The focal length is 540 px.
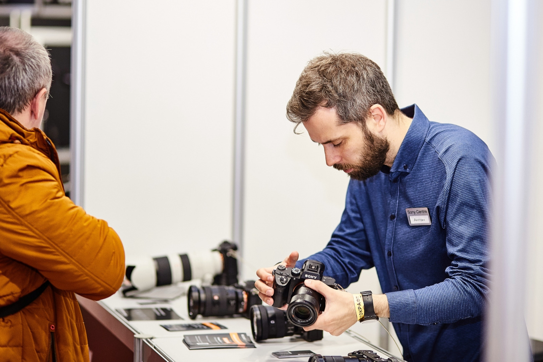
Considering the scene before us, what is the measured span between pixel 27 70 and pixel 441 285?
1108 millimetres

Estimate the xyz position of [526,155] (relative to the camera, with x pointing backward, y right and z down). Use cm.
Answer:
(-71, 33, -3)

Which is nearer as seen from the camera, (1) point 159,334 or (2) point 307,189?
(1) point 159,334

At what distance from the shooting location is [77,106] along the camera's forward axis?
2.60 metres

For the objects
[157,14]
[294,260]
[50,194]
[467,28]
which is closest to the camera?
[50,194]

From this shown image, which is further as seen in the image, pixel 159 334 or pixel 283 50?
pixel 283 50

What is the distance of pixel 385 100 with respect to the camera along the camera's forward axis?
1.60 metres

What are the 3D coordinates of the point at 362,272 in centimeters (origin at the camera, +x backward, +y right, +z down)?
(-263, 44, 44)

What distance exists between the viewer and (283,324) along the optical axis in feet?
5.42

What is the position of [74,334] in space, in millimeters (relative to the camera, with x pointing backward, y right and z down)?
(-1356, -491, 383)

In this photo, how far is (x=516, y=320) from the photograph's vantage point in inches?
28.8

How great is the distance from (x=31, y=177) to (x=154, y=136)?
1.60m

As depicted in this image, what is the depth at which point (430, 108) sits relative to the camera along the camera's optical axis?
7.90 ft

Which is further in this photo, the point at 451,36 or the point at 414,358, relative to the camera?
the point at 451,36

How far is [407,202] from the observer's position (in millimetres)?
1583

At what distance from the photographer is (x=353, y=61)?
161 cm

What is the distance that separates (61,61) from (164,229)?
968 millimetres

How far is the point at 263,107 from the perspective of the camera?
9.32ft

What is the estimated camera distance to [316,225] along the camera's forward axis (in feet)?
8.96

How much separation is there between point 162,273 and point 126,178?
1.86ft

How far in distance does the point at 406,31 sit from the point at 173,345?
5.69 feet

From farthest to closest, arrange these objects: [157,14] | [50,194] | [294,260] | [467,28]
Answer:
[157,14] > [467,28] > [294,260] > [50,194]

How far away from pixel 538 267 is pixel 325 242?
947 mm
